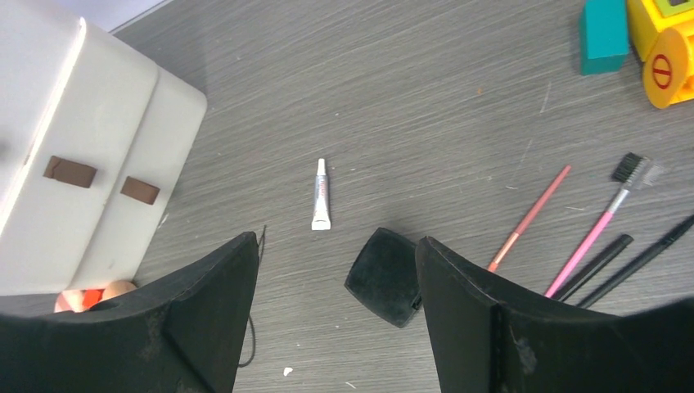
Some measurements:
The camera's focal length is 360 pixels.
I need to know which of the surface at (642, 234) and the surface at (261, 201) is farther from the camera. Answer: surface at (261, 201)
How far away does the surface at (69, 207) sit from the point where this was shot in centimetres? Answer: 34.1
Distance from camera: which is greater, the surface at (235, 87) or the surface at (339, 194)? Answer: surface at (235, 87)
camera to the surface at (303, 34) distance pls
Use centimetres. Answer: 40.7
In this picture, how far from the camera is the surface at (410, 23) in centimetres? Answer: 35.6
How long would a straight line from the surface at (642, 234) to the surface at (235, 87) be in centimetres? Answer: 42.5
